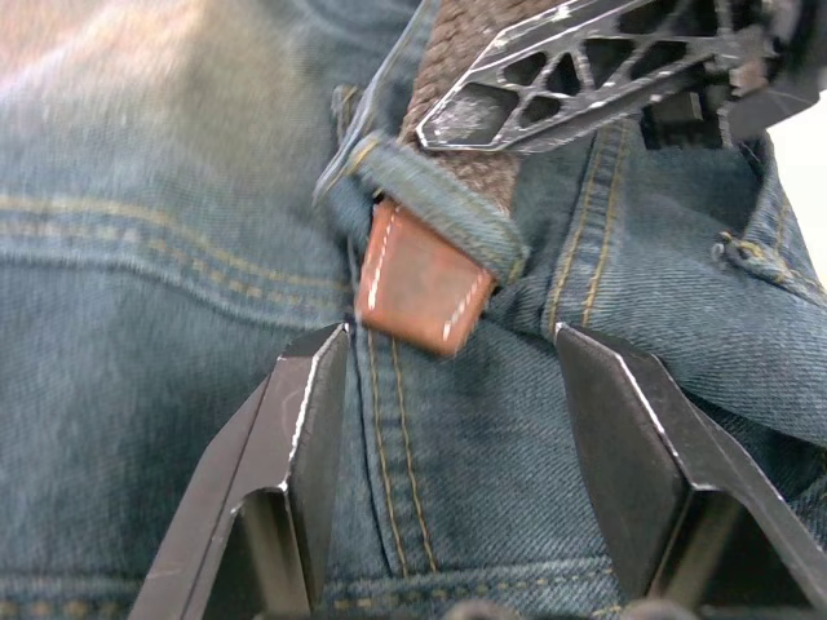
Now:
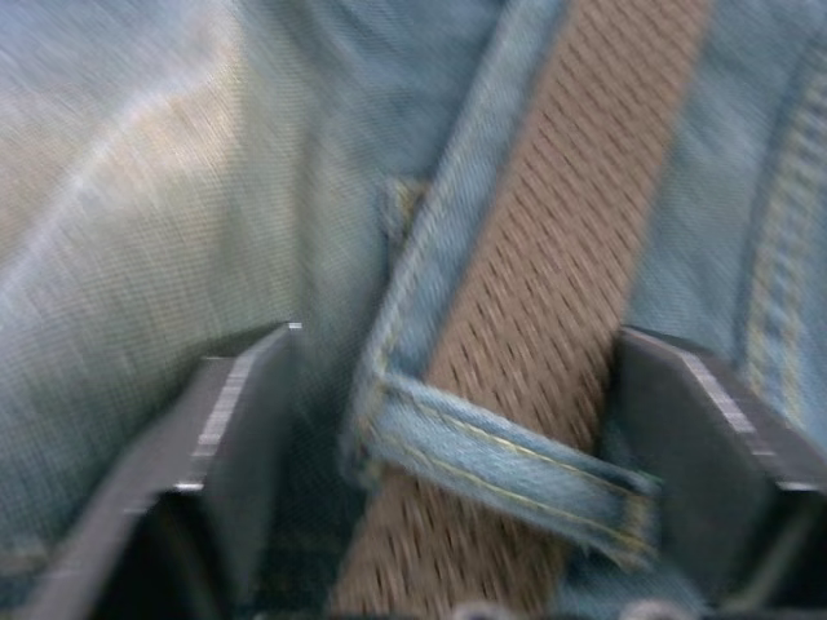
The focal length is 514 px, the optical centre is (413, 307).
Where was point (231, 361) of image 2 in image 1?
on the gripper
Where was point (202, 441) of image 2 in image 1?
on the gripper
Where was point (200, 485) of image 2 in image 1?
on the gripper
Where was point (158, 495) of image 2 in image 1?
on the gripper
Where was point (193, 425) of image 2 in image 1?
on the gripper
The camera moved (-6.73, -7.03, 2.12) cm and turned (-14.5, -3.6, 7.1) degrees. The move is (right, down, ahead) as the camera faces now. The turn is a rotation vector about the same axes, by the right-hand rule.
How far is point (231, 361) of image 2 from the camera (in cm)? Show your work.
Same point in image 1: it moves with the camera, so can't triangulate
Depth by eye ≈ 8.4 cm
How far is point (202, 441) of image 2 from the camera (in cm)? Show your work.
Same point in image 1: it moves with the camera, so can't triangulate
Depth by eye ≈ 6.7 cm
